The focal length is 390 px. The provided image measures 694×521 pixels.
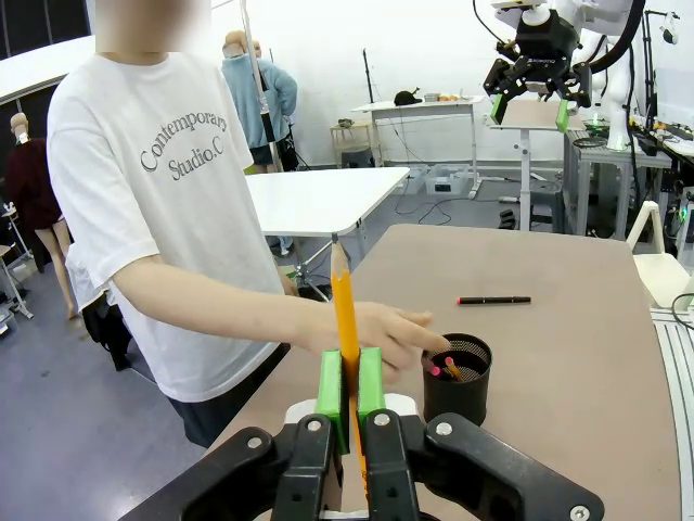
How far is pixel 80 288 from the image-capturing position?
1823 mm

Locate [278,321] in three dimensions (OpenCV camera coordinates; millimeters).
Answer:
(-79, 57, 430)

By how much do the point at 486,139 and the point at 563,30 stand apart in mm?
3933

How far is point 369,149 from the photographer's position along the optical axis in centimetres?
425.6

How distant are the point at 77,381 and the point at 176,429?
1.01 m

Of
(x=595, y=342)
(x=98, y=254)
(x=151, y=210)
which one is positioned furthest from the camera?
(x=595, y=342)

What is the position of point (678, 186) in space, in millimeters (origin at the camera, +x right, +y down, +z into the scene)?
(2196, -560, 1926)

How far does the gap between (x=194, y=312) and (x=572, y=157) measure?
9.793ft

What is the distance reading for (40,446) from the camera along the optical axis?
1577mm

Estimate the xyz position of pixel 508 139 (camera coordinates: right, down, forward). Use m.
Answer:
(1.722, -1.418, 3.889)

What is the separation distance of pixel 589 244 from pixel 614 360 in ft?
1.24

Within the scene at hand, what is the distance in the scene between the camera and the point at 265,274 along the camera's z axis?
2.269 feet

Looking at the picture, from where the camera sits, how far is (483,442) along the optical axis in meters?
0.09

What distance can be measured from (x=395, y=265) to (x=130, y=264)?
0.55 metres

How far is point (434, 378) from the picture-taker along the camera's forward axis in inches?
16.47

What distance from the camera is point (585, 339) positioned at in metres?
0.55

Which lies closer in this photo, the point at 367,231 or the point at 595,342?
the point at 595,342

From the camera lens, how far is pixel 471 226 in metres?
3.10

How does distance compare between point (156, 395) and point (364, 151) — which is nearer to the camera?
point (156, 395)

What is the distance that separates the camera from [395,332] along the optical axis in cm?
42.2

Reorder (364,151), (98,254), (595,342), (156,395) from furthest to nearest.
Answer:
(364,151) > (156,395) > (595,342) > (98,254)

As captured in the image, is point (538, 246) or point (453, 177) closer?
point (538, 246)

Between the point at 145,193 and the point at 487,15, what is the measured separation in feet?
13.21
